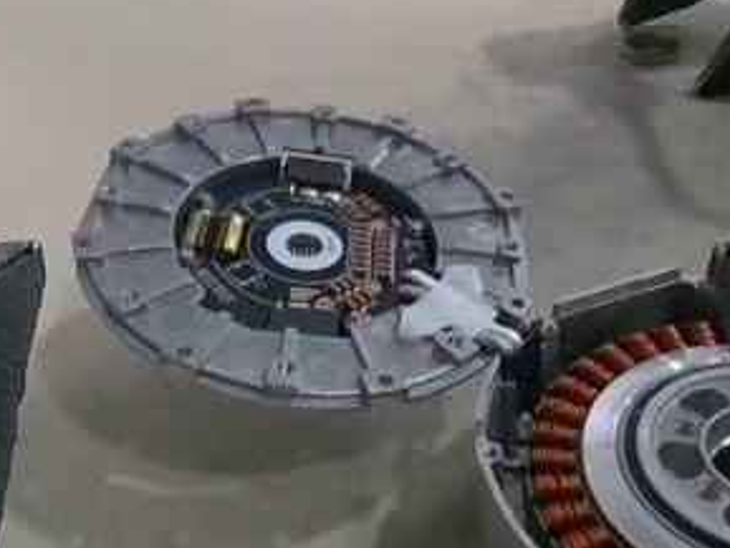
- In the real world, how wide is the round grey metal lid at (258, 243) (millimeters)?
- approximately 85 mm
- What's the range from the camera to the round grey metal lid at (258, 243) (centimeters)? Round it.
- approximately 19 cm
